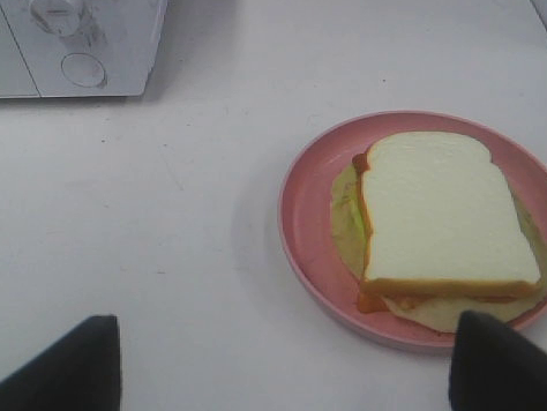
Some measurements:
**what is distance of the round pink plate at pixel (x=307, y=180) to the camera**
It's 44.0 cm away.

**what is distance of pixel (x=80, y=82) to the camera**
It's 50.3 cm away.

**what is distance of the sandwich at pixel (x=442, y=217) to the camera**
It's 36.8 cm away.

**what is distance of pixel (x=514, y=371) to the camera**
It's 9.3 cm away.

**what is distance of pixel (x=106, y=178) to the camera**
It's 47.2 cm away.

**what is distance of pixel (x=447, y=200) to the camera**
It's 37.8 cm away.

